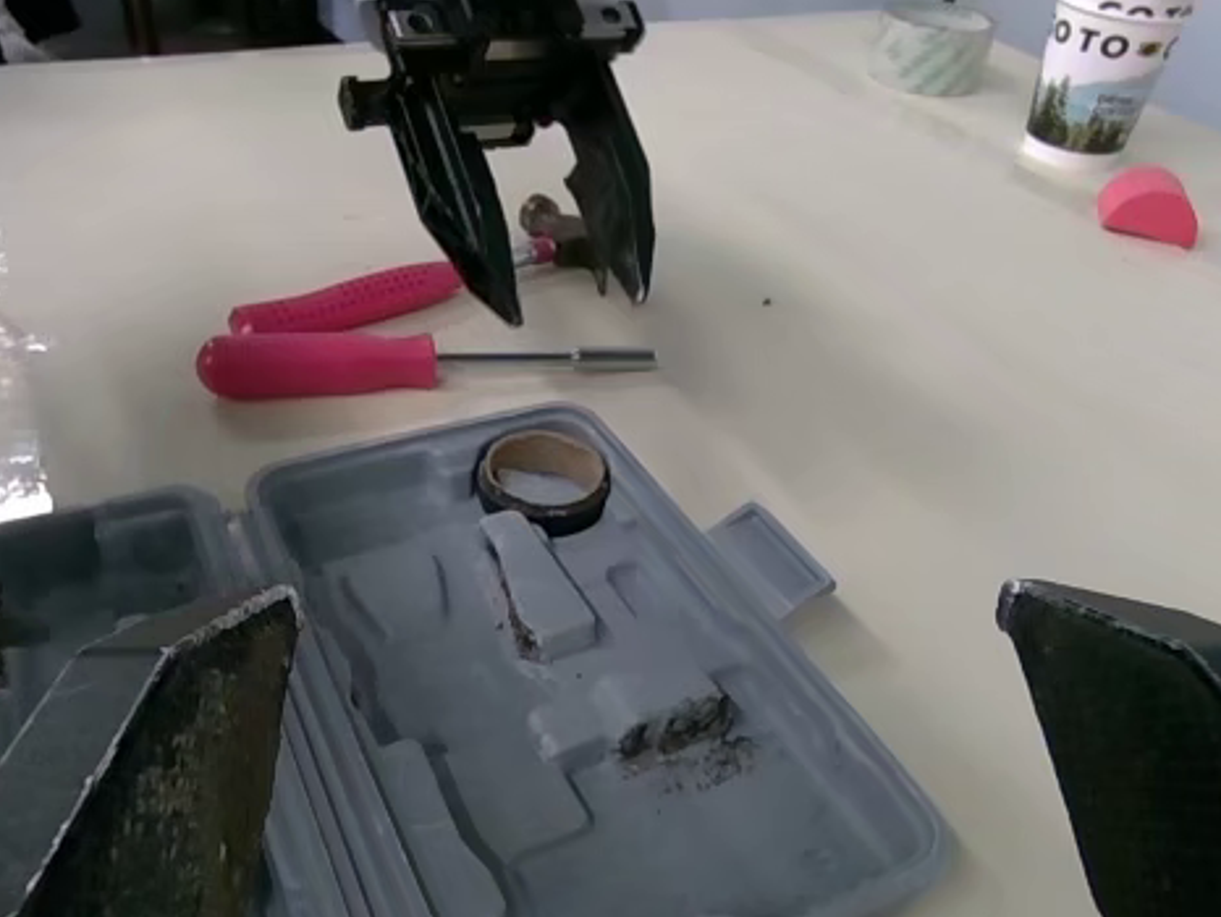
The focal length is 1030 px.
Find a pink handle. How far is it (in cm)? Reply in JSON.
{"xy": [242, 365], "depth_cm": 36.8}
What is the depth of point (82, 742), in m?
0.064
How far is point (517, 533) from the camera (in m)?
0.300
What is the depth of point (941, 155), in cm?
61.5
